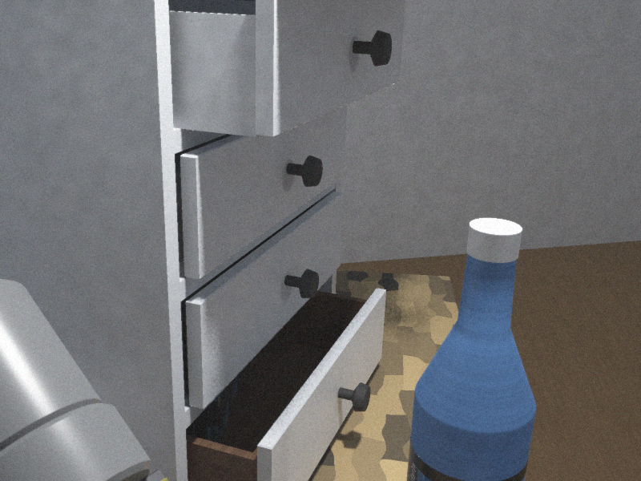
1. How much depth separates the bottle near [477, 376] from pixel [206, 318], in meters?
0.099
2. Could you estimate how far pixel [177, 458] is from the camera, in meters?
0.529
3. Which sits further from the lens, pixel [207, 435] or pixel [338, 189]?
pixel [338, 189]
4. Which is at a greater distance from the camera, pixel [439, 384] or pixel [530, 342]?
pixel [530, 342]
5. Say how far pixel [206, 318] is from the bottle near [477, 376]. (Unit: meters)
0.204
